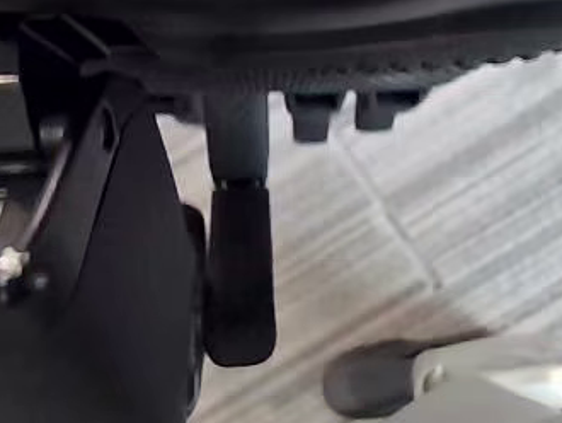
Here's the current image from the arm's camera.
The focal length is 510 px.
The range from the camera to point (447, 17) is 2.2 inches.
Along the camera's viewing axis, point (479, 74) is 22.8 inches out.
The depth of point (438, 60) is 2.5 inches.
Point (159, 386) is at a depth of 3.0 inches.
The distance between the camera and point (355, 168) comes out to 23.2 inches.
In the comparison between point (409, 324) and point (140, 53), the closer to the camera is point (140, 53).
